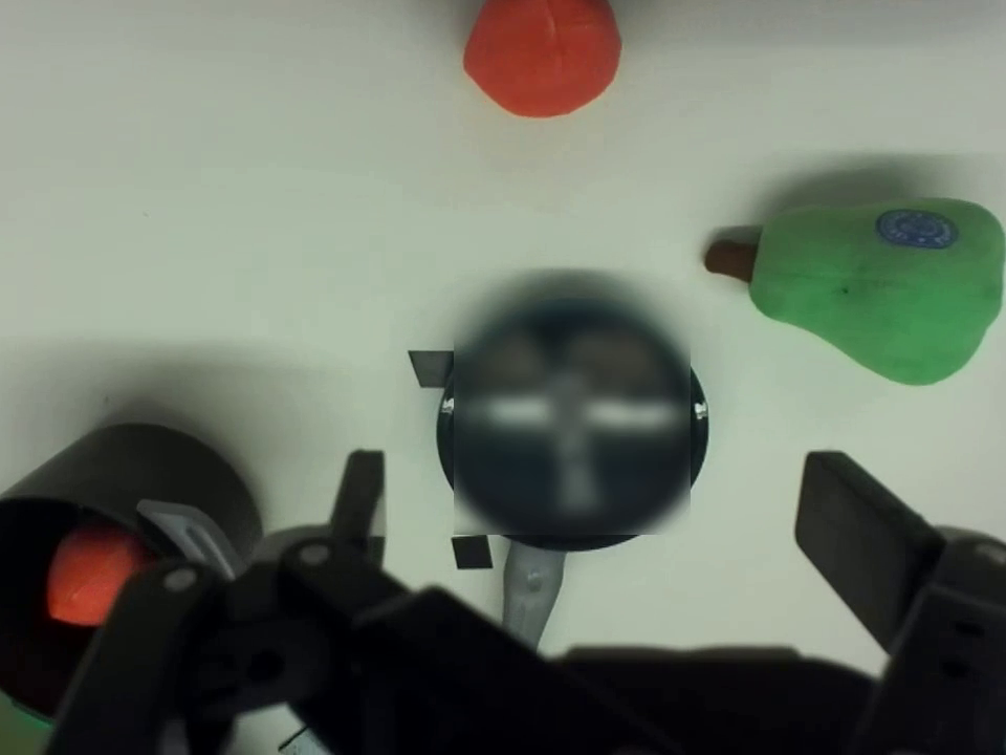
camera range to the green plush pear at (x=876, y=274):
10.2 inches
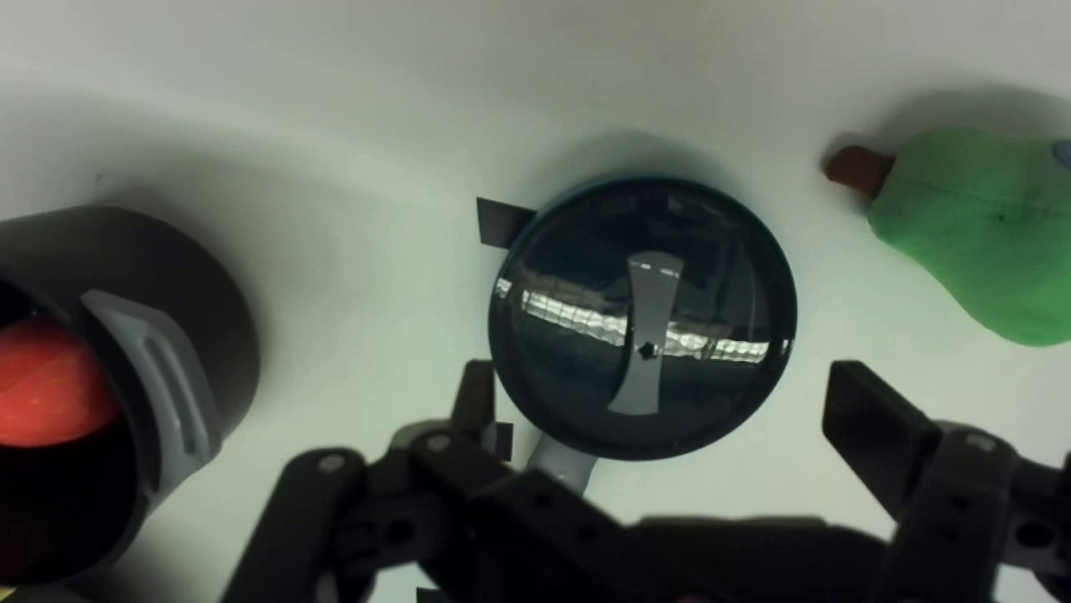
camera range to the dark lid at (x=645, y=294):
8.4 inches
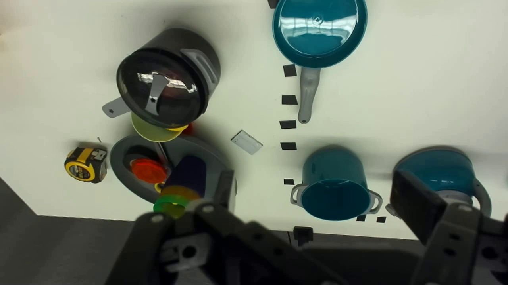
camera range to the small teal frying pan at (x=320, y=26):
14.8 inches
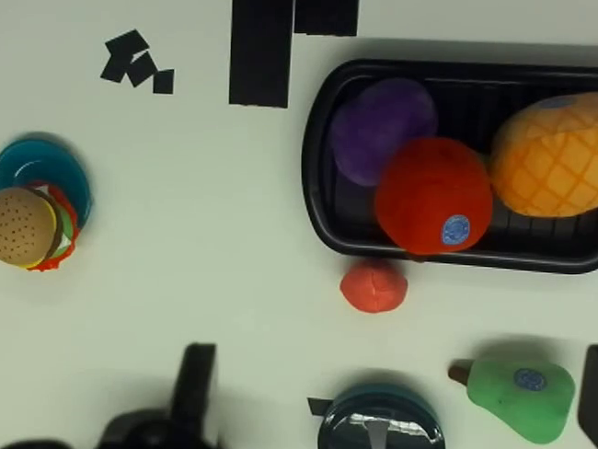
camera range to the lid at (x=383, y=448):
23.6 inches
